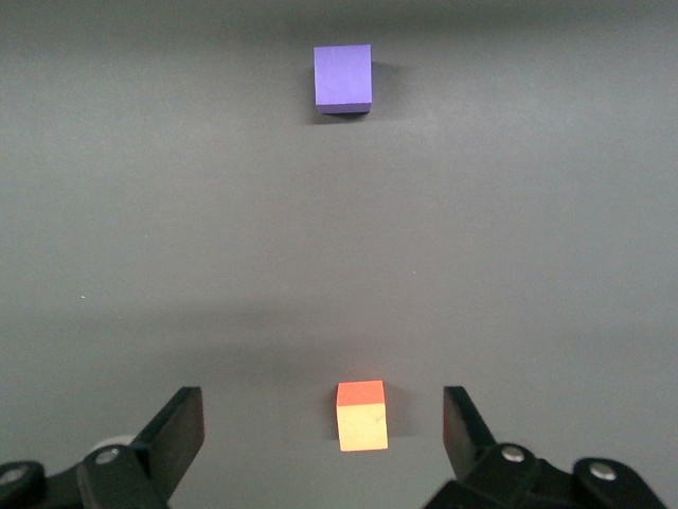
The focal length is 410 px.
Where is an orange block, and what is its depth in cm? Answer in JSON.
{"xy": [361, 415], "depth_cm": 50.8}
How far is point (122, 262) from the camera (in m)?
0.543
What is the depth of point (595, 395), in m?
0.550
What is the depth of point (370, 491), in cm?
58.9
